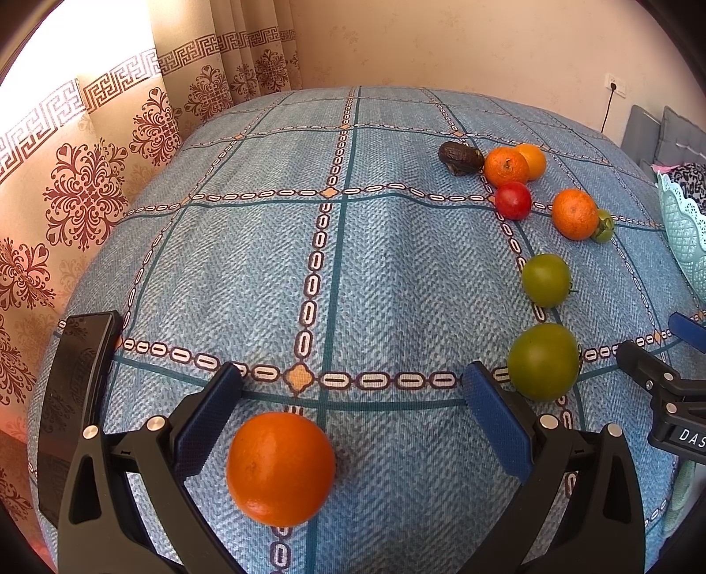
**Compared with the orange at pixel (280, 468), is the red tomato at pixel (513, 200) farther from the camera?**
yes

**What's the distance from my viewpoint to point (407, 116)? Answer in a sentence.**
From the viewpoint of this photo, point (407, 116) is 28.0 centimetres away.

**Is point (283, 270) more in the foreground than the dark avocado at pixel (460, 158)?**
yes

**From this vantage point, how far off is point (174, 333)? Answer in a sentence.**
The range from the camera to point (174, 333) is 12.2 centimetres.

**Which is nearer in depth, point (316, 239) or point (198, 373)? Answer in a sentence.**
Of point (316, 239) and point (198, 373), the camera is closer to point (198, 373).

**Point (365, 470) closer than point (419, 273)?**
yes

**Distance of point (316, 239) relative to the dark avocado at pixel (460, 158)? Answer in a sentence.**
Point (316, 239) lies at a distance from the dark avocado at pixel (460, 158) of about 13.1 centimetres.

